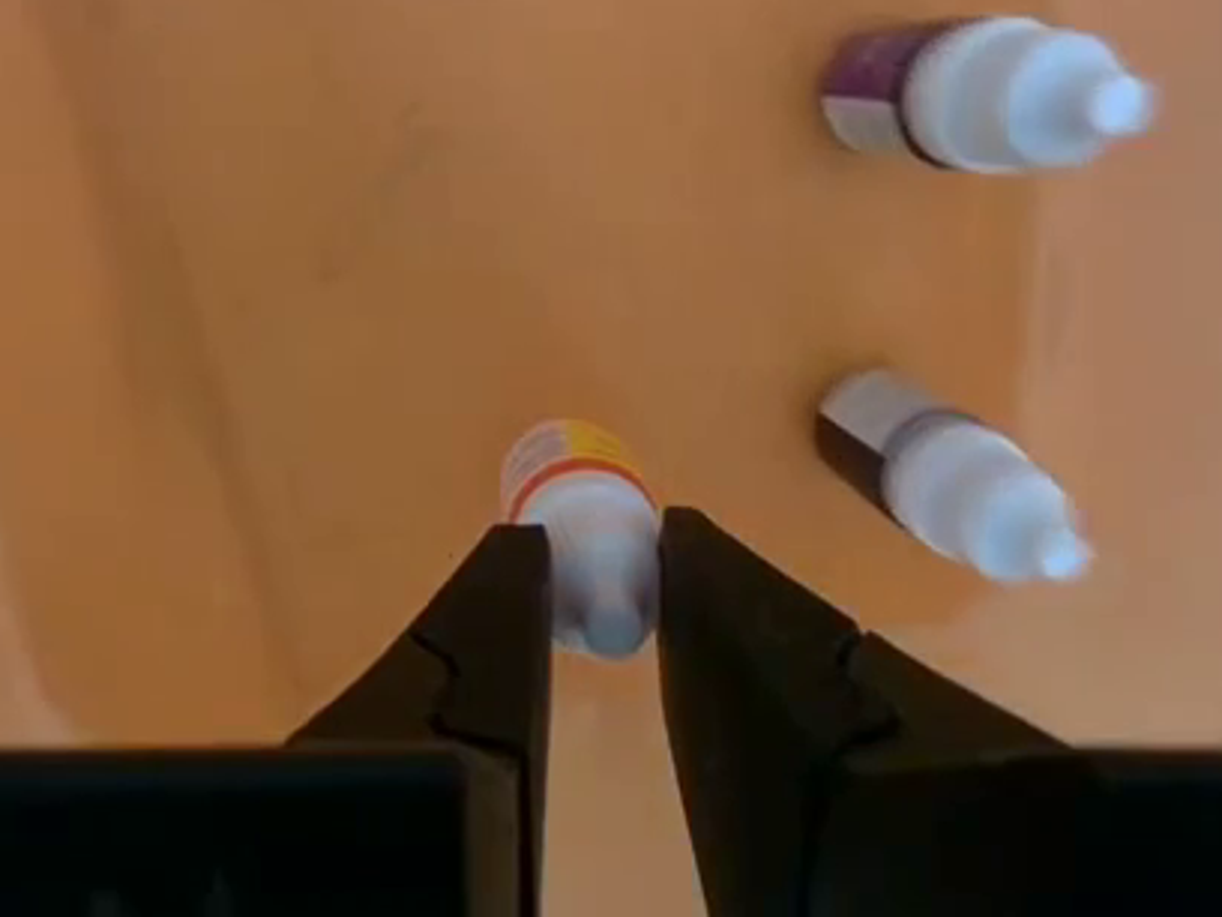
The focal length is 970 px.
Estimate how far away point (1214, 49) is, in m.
0.14
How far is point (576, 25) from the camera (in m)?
0.13
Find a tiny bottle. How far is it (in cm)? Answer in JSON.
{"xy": [923, 457], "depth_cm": 13.2}
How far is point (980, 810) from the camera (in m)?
0.04
